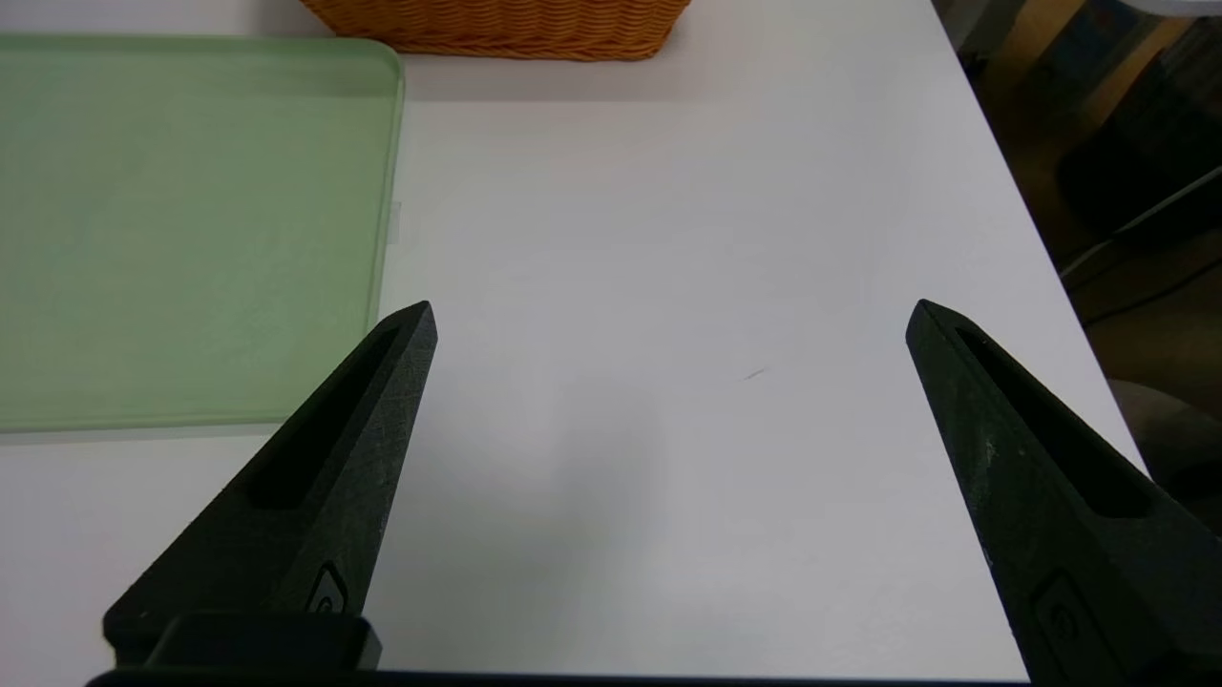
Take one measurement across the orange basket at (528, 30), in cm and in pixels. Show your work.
True size ≈ 21.8 cm
Edge pixels: (335, 30), (669, 30)
Size in the image = 669 − 335 = 334 px
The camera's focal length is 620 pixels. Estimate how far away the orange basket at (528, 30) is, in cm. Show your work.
Depth = focal length × true size / size in the image = 620 × 21.8 / 334 = 40.5 cm
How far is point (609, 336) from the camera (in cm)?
33.2
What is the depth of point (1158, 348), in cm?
134.7
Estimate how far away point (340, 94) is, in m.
0.39
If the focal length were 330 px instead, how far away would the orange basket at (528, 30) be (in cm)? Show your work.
Depth = focal length × true size / size in the image = 330 × 21.8 / 334 = 21.5 cm
